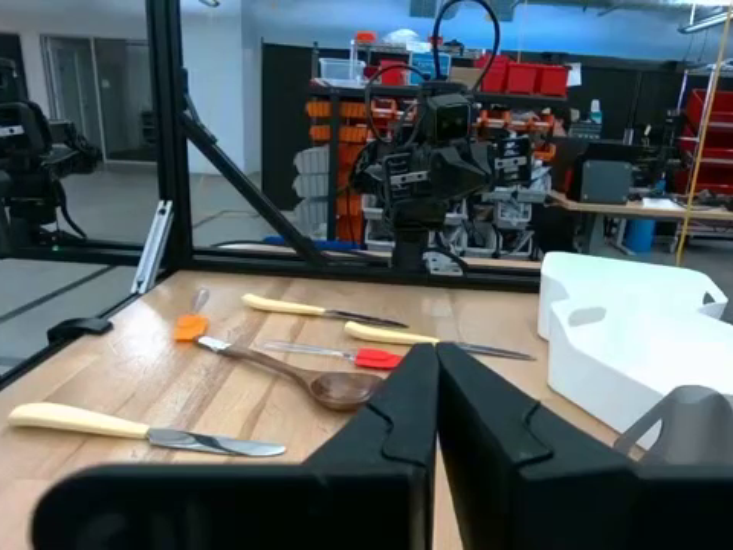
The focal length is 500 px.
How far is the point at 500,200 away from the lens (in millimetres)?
2252

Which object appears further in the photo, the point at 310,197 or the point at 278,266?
the point at 310,197

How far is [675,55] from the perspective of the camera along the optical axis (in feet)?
13.863

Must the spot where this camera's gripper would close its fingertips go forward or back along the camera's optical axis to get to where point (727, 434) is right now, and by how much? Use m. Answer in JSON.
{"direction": "forward", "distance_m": 0.216}

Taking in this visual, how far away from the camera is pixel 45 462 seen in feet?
1.148

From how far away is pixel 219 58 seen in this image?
14.630 ft

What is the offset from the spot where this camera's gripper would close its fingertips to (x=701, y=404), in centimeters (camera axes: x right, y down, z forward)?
(21.3, 6.8, 21.7)

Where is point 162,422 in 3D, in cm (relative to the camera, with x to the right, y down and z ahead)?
(-16.4, 11.9, 40.2)

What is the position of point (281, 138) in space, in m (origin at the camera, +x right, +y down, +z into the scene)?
(-0.688, -1.115, 4.073)

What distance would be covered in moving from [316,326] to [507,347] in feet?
0.744

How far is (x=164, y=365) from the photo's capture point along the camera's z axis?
48.9 cm

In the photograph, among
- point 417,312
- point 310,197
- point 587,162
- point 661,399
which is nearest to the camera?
point 661,399

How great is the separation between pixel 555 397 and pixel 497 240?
6.330 feet

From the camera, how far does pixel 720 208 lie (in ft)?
7.505

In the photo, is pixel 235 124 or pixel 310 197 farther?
pixel 235 124

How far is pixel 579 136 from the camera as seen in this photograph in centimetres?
220.7

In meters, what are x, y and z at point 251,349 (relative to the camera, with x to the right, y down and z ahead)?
(-0.123, 0.079, 0.533)

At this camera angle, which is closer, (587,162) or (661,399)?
(661,399)

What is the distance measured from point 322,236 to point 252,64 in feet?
7.959

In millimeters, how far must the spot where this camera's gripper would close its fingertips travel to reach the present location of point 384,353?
418

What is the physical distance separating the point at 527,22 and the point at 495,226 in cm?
306.7

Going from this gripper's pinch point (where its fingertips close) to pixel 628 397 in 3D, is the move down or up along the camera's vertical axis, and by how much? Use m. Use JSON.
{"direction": "down", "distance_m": 0.081}

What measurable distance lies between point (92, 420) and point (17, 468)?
0.177 ft

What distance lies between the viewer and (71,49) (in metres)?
4.308

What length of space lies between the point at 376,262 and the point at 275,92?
3.588 metres

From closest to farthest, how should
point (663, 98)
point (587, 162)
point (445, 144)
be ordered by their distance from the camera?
point (445, 144) → point (587, 162) → point (663, 98)

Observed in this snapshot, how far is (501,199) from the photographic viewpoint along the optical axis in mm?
2235
